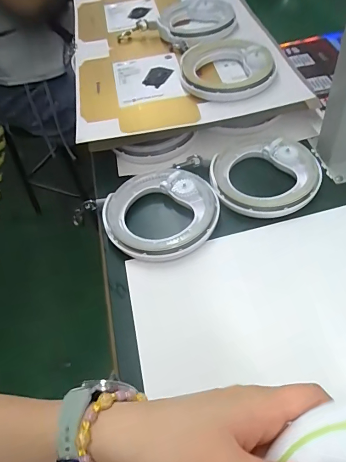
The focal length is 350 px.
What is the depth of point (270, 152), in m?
0.414
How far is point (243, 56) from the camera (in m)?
0.469
